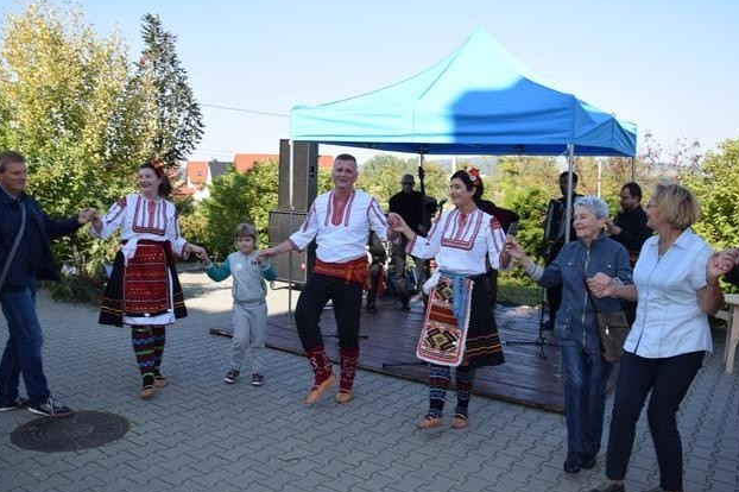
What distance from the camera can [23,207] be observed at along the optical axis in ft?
13.5

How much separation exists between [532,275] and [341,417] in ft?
5.95

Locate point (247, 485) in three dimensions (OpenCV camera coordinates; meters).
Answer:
(-0.66, 1.31, 3.38)

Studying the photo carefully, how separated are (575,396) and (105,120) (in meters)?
10.5

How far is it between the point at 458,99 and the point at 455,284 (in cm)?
182

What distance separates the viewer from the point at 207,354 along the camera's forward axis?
612 centimetres

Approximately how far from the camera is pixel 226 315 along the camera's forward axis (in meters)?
8.19

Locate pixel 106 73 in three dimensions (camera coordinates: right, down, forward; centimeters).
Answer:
(-499, -328, 1179)

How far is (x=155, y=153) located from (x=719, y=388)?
12.0 meters

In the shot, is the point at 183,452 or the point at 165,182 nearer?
the point at 183,452

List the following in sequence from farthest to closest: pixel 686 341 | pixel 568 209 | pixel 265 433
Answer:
1. pixel 568 209
2. pixel 265 433
3. pixel 686 341

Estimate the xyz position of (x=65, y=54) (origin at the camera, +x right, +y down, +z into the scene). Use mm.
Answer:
(-5333, -3371, 10927)

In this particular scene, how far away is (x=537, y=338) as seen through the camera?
686 cm

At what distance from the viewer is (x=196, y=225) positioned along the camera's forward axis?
14745 millimetres

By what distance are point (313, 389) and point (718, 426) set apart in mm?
3007

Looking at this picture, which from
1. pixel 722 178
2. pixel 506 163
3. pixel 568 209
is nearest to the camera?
pixel 568 209

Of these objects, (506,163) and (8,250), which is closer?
(8,250)

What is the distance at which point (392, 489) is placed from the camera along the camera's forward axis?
3.39m

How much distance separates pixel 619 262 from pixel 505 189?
1045 cm

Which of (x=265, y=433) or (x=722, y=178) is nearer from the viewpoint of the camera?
(x=265, y=433)

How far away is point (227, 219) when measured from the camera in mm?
13004

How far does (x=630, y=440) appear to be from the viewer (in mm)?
3143

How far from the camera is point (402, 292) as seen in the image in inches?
316
